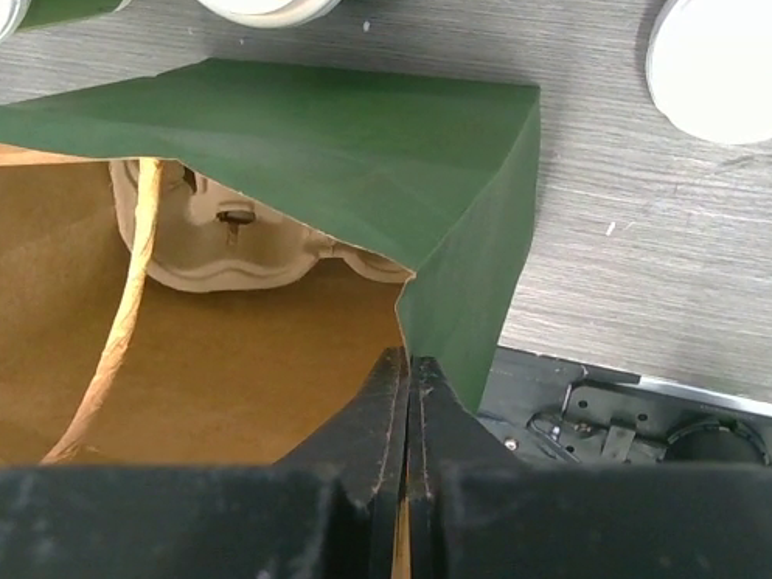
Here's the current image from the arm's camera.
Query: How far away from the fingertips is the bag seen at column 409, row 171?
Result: about 0.061 m
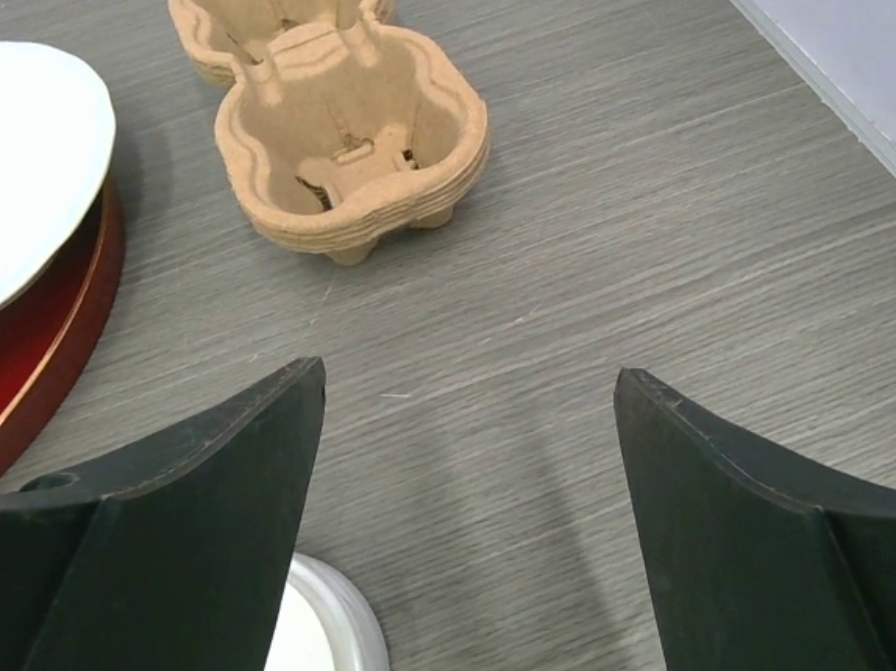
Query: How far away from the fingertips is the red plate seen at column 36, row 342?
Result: about 0.218 m
